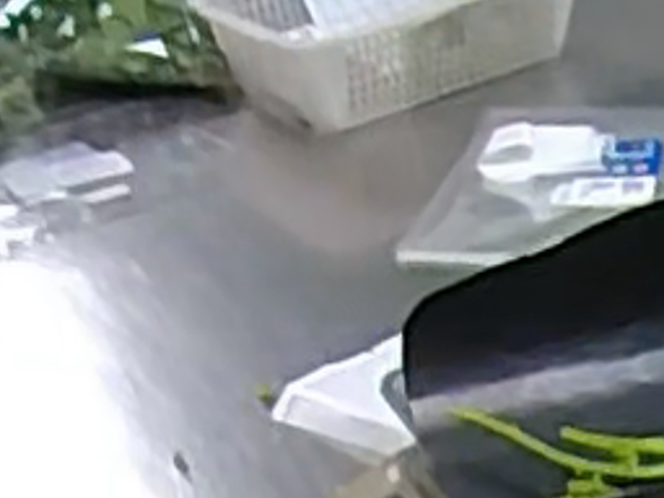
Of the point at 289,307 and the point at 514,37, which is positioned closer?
the point at 289,307

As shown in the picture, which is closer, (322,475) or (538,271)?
(538,271)

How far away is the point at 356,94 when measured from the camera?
1337 millimetres

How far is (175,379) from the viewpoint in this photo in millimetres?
1054

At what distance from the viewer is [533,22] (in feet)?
4.500

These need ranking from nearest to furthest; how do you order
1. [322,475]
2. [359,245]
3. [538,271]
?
[538,271]
[322,475]
[359,245]

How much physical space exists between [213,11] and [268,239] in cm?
21.9

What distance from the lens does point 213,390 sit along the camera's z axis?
1041 millimetres

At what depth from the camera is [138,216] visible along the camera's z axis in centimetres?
126.2

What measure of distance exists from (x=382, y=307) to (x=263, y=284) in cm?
9.7

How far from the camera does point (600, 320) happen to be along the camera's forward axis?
77.5cm

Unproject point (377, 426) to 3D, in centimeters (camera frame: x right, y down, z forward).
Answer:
(2.6, 10.0, 95.5)

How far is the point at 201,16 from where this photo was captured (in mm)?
1373

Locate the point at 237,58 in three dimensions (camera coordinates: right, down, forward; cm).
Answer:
(-7.5, -15.2, 137.2)

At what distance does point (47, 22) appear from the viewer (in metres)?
1.413

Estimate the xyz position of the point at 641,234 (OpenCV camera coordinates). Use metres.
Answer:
(0.139, -0.006, 0.756)

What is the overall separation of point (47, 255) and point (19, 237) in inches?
1.69

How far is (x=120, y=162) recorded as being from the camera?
134.4 centimetres

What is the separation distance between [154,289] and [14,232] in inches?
6.00

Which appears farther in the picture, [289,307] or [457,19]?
[457,19]

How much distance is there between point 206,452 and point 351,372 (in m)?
0.097

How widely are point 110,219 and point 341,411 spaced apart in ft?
1.143

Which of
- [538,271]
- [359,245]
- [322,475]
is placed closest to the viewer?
[538,271]
